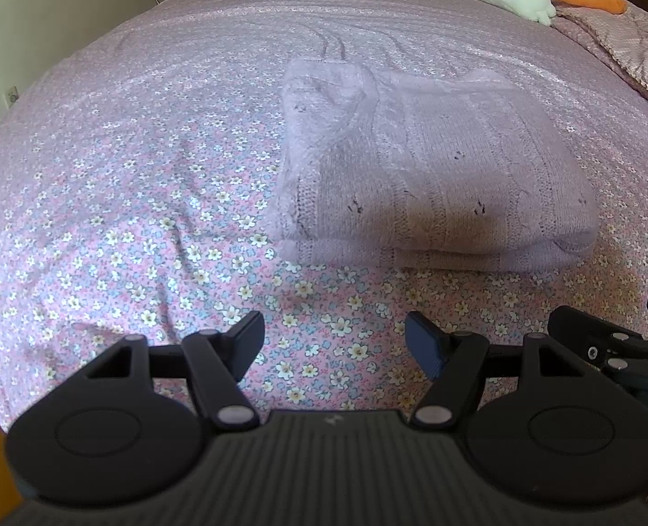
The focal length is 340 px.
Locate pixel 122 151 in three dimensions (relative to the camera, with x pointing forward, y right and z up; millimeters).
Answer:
(273, -195, 103)

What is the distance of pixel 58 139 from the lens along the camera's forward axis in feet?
0.993

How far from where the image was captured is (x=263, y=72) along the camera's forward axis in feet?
1.183

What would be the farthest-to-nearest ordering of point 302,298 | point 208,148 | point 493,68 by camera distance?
1. point 493,68
2. point 208,148
3. point 302,298

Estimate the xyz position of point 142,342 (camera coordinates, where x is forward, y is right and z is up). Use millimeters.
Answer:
(86, -52, -23)

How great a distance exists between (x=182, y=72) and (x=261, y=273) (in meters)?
0.341

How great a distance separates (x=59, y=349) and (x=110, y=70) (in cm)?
48.3

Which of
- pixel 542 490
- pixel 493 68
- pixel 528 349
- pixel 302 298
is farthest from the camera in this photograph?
pixel 493 68

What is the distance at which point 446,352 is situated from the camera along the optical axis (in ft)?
0.317

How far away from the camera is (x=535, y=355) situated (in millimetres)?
74

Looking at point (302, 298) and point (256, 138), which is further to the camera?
point (256, 138)

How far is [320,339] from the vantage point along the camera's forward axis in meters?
0.194

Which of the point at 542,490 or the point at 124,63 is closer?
the point at 542,490

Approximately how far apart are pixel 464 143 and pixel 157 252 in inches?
8.68

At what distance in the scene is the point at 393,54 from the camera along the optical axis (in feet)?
1.340

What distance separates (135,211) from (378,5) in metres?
0.709

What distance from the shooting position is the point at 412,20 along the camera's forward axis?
0.531 metres

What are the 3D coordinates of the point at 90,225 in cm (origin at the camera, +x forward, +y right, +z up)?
(21.9, -18.2, 2.5)

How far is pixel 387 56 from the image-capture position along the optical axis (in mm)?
403

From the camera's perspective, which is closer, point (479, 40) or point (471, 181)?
point (471, 181)

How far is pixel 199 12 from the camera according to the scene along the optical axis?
601mm

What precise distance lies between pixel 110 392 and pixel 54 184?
12.10 inches

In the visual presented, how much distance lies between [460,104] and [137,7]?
8.837 feet
